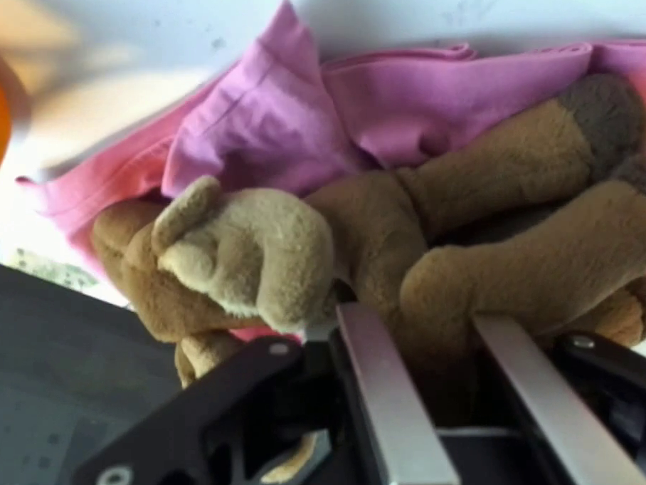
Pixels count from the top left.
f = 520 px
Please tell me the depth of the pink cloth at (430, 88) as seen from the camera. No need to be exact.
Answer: 6 inches.
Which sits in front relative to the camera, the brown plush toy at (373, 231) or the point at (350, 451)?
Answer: The point at (350, 451).
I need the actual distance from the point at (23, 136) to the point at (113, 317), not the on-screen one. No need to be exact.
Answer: 34 inches.
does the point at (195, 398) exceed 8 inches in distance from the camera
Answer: No.
